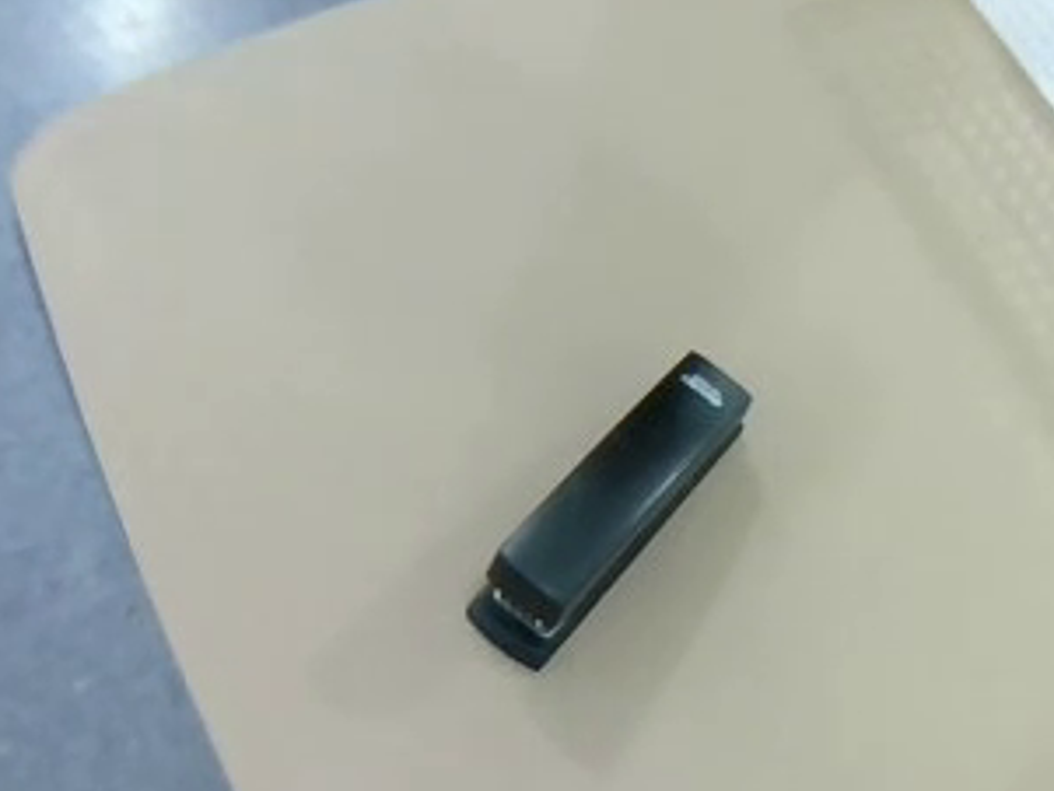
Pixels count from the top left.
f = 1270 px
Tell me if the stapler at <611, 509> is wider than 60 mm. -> No
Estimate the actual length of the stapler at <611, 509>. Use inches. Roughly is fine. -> About 5 in
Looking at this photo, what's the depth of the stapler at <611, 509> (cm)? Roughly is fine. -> About 39 cm
